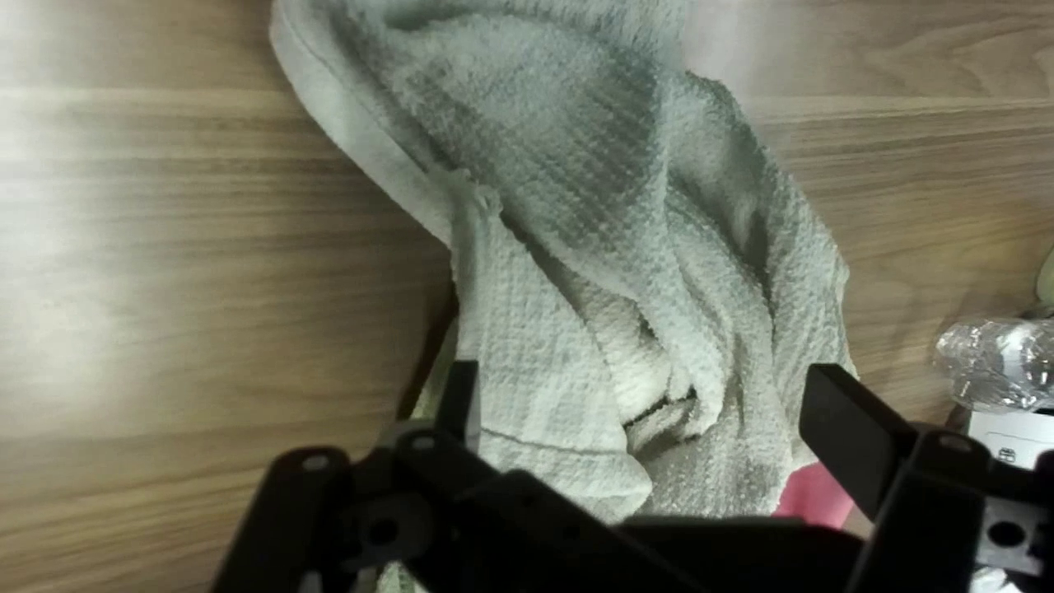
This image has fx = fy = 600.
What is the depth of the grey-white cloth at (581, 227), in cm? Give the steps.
Physical size ~ 11.3 cm
Edge pixels: (457, 290), (757, 140)
Size in the image = sqrt((757 - 457)**2 + (290 - 140)**2) = 335 px
Depth = focal length * physical size / size in the image = 600 * 11.3 / 335 = 20.2 cm
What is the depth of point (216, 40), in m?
0.169
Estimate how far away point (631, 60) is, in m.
0.189
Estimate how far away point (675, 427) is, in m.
0.238
